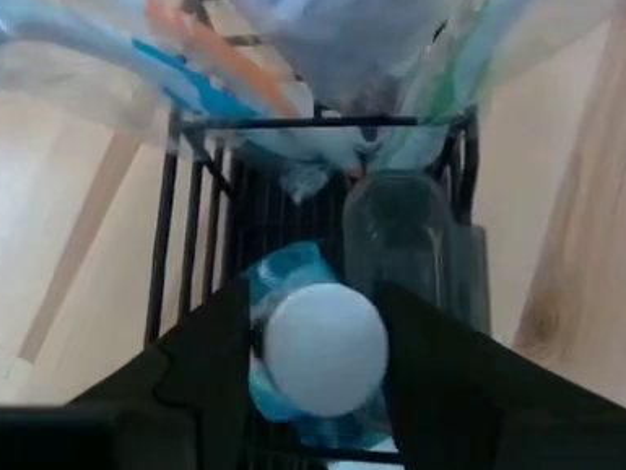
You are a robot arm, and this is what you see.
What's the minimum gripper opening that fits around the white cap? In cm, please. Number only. 2.1
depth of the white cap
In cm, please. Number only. 8.8
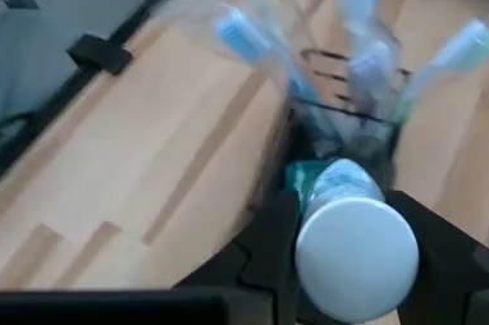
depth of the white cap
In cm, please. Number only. 7.5
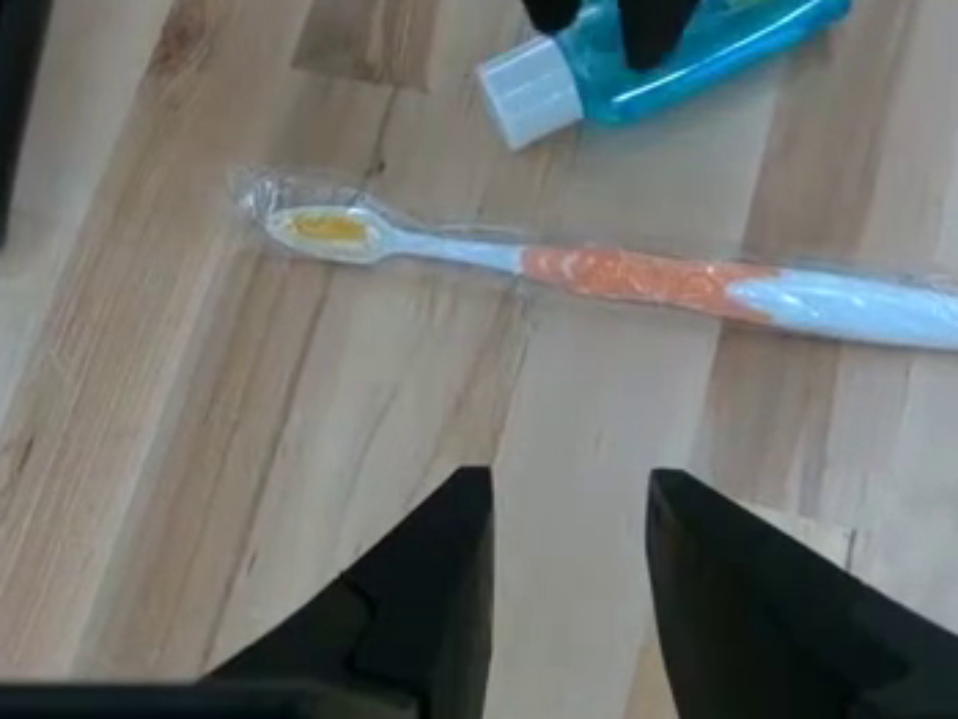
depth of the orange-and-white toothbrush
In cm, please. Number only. 20.1
